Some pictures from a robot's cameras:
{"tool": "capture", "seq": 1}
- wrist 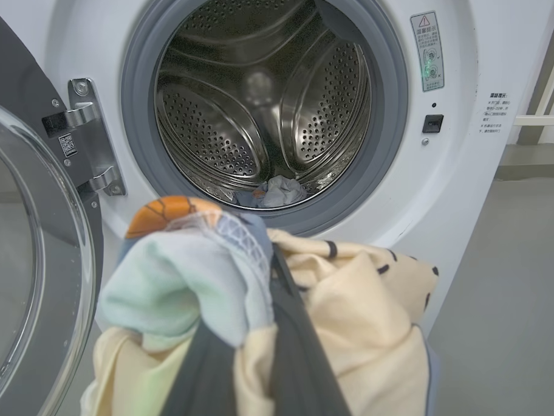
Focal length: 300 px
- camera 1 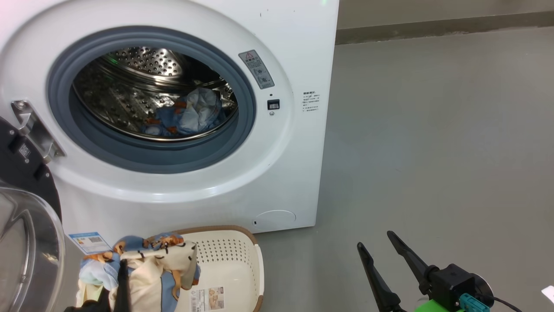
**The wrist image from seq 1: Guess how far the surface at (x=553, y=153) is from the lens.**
1195 mm

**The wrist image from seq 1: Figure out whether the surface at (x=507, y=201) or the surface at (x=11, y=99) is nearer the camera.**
the surface at (x=11, y=99)

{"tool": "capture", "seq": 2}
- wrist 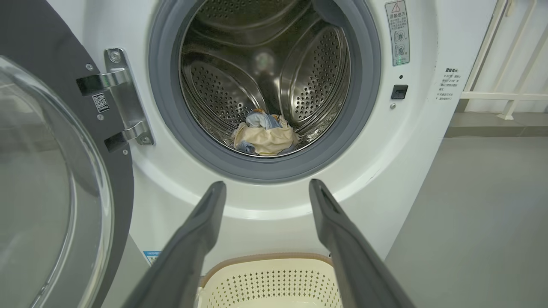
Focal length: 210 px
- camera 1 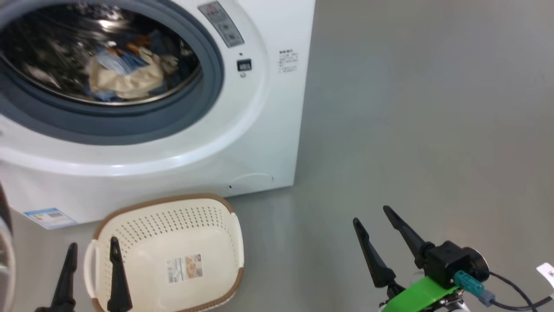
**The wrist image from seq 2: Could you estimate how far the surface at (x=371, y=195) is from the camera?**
379 mm

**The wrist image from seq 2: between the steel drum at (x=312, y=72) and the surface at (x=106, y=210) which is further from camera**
the steel drum at (x=312, y=72)

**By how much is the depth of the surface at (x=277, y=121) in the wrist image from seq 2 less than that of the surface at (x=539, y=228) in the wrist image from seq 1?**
470 mm

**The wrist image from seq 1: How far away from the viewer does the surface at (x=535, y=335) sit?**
600 mm

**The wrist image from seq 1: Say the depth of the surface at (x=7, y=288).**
214 mm

